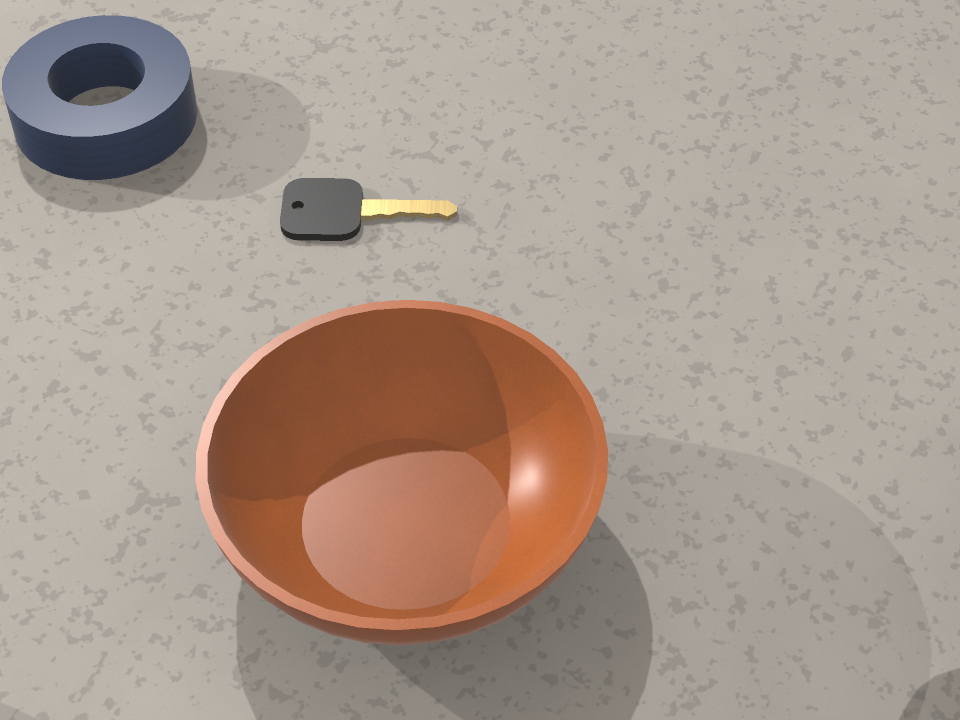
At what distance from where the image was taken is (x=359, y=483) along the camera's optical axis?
1.542 ft

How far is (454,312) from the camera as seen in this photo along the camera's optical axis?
0.470 metres

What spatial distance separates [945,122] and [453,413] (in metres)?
0.213

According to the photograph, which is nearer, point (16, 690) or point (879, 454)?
point (16, 690)

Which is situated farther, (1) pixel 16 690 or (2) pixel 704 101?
(2) pixel 704 101

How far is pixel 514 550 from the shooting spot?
1.487 ft

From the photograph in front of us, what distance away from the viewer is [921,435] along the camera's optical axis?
0.487 m

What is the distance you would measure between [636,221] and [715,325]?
0.049m

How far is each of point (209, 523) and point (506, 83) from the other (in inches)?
8.90

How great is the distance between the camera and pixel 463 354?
18.77 inches

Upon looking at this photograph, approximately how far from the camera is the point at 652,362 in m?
0.504

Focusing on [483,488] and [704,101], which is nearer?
[483,488]

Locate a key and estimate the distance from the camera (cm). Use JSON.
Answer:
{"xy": [344, 209], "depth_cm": 54.2}

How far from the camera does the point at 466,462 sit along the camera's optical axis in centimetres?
47.5

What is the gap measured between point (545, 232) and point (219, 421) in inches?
5.55

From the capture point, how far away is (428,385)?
48.1cm

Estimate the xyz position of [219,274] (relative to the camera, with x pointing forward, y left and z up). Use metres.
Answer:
(0.527, 0.081, 0.027)

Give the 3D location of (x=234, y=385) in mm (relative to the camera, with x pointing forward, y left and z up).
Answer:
(453, 66, -7)
